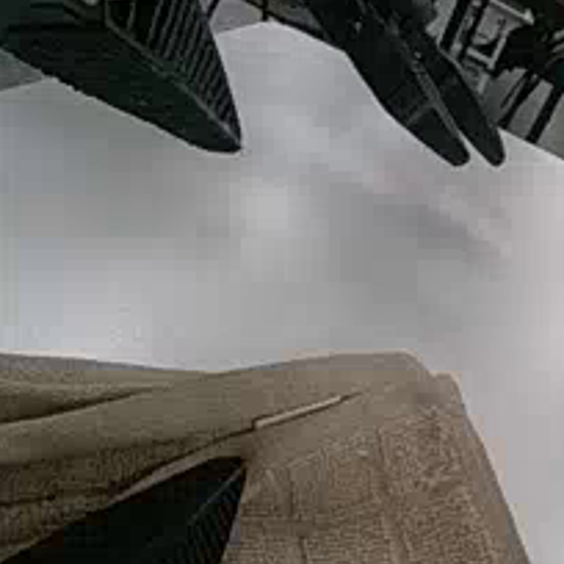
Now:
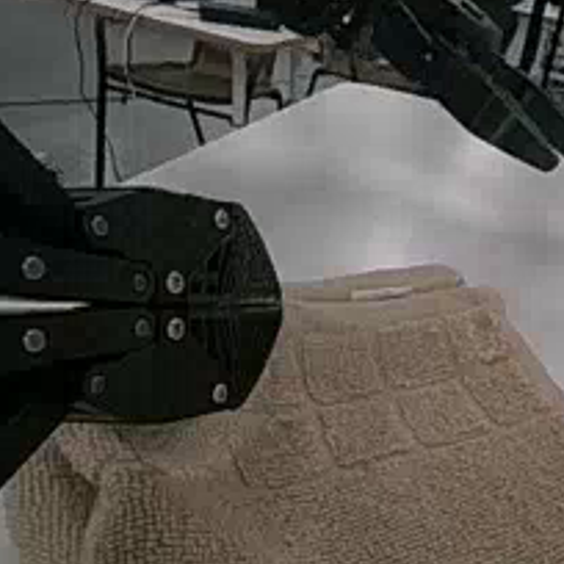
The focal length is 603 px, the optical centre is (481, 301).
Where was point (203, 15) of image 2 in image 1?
out of view
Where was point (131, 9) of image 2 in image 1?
out of view
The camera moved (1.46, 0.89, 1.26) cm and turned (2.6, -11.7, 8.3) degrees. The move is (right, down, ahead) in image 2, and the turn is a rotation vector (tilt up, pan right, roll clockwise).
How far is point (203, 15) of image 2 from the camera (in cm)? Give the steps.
Match in image 1: out of view, so can't triangulate
Depth ≈ 121.6 cm
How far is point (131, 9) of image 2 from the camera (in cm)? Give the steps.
Match in image 1: out of view, so can't triangulate
Depth ≈ 121.0 cm
